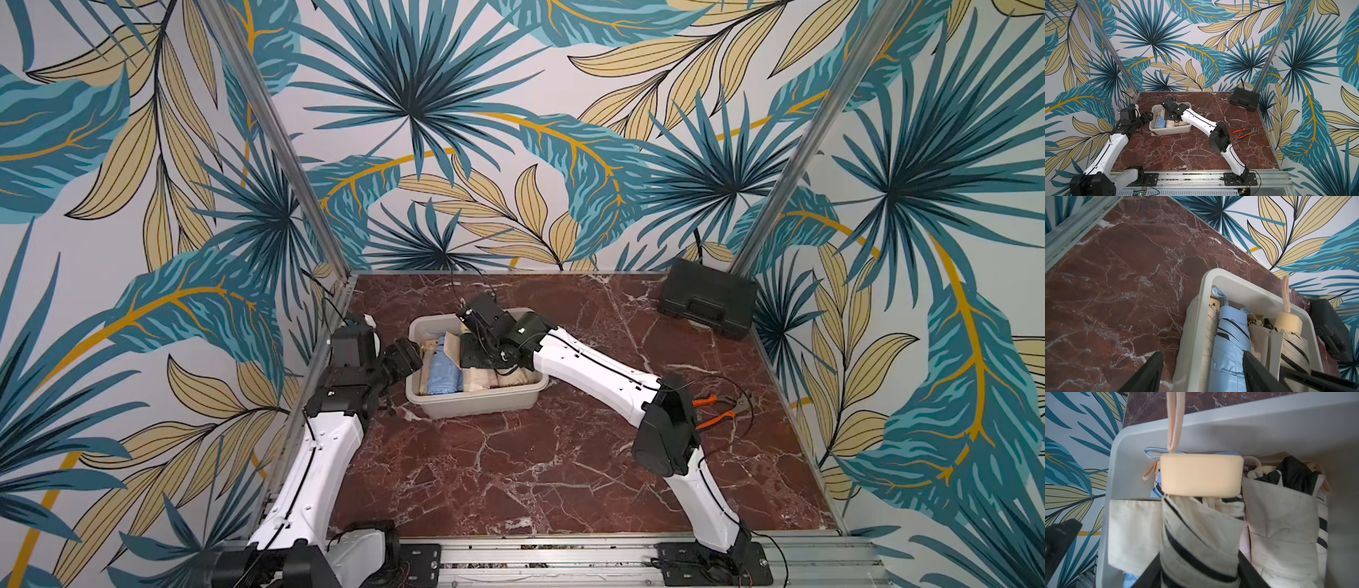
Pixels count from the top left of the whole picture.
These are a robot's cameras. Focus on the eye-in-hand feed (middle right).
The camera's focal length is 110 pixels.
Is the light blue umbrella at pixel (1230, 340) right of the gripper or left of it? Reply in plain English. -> Compared with the jaws, the light blue umbrella at pixel (1230, 340) is off to the right.
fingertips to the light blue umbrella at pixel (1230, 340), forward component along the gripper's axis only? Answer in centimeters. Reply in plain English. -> The gripper's remaining advance to be level with the light blue umbrella at pixel (1230, 340) is 5.4cm.
